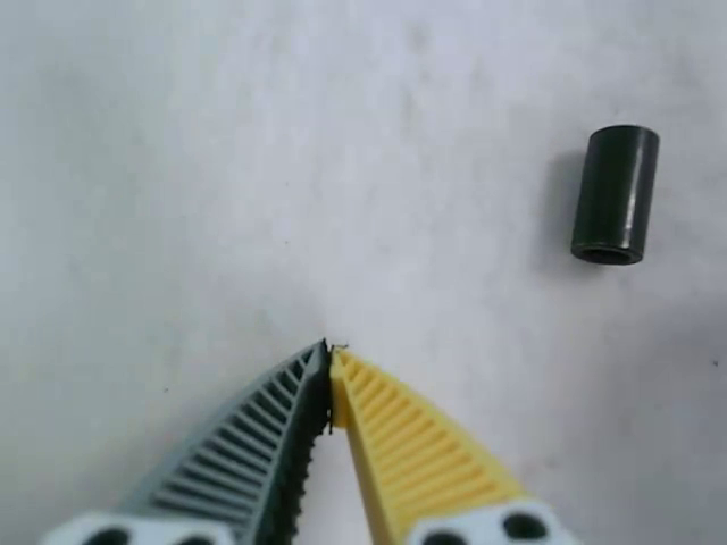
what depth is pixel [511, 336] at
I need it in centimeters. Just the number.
14.5
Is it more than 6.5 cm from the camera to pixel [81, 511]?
Yes.
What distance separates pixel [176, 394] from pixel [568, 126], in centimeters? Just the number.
14.0
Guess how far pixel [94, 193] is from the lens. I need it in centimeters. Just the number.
16.2
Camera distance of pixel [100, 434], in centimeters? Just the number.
14.9
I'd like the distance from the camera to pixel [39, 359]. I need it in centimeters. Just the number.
15.4
